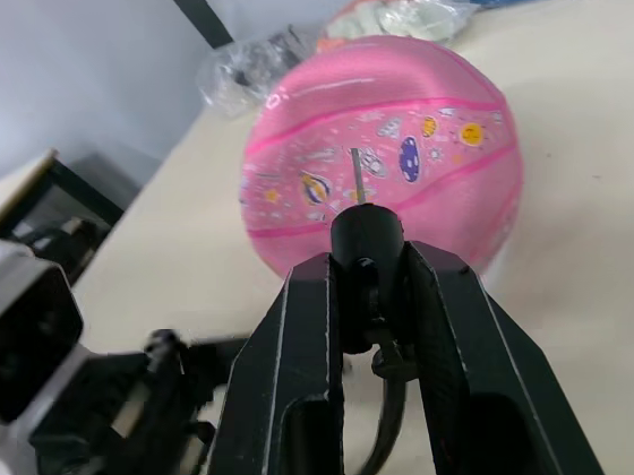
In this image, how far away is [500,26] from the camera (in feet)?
1.495

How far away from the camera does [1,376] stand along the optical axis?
138mm

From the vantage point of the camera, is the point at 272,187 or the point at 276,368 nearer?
the point at 276,368

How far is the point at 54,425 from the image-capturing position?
15.1cm

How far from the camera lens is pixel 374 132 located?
0.246 metres

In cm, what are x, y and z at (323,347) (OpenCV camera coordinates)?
(0.1, 1.6, 6.4)

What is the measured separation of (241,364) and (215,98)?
28.99 inches

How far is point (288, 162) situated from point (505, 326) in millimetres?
209

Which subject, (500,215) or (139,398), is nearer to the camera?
(139,398)

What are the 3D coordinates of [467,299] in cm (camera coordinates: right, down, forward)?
(2.4, 1.0, 7.2)

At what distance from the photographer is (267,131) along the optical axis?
0.262 meters

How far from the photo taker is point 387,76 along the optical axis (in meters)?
0.232

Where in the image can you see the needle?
(357, 171)

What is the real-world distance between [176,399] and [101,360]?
3.2 centimetres

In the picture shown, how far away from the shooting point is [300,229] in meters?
0.267

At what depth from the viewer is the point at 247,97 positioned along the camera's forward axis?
2.333ft

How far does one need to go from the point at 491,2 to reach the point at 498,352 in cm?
51.8

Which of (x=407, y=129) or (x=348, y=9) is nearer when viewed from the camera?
(x=407, y=129)
